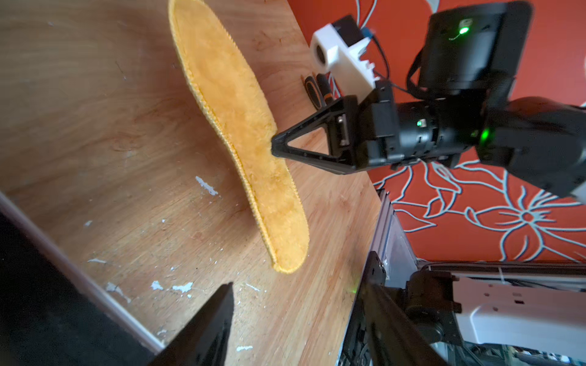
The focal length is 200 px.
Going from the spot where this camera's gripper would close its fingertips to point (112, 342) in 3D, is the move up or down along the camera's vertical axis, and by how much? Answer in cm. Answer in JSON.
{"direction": "down", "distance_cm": 4.1}

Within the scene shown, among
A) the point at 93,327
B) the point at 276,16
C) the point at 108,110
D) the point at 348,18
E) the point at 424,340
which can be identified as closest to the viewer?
the point at 424,340

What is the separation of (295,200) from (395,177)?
1.516ft

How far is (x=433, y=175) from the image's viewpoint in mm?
531

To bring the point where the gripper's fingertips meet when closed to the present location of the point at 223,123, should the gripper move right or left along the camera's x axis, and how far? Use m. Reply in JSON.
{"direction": "left", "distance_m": 0.057}

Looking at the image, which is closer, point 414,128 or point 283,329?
point 414,128

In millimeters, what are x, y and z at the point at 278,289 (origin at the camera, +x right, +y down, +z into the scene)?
(-22, 130, 253)

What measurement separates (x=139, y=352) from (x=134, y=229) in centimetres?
7.9

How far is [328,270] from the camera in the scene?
1.100 ft

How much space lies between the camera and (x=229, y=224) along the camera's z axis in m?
0.224

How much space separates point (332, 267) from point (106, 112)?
1.108 ft

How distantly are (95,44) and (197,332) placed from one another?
22.8 cm

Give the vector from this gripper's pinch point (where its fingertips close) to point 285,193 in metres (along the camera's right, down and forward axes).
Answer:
(-0.010, -0.036, 0.111)

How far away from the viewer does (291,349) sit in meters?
0.247

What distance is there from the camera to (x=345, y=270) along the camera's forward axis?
0.370 m

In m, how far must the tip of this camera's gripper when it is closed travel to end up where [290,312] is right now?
0.197

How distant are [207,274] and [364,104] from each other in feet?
0.702

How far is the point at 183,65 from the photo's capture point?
14.2 centimetres

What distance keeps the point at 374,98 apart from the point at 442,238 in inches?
24.12

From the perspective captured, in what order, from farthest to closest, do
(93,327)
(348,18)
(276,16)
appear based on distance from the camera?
(276,16) > (348,18) > (93,327)

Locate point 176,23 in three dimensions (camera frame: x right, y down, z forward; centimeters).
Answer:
(-8.3, -10.0, 14.1)

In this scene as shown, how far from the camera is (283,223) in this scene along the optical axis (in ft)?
0.630

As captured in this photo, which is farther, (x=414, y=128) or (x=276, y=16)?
(x=276, y=16)

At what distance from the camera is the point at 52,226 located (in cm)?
13.3

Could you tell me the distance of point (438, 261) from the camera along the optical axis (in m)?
0.653

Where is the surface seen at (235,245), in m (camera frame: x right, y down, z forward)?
(-0.066, 0.070, 0.224)
